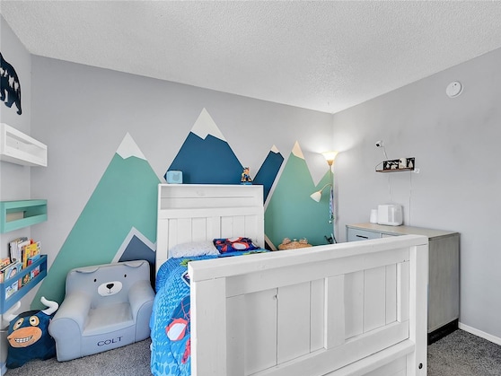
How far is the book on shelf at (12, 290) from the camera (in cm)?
178.4
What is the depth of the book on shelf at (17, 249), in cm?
191.5
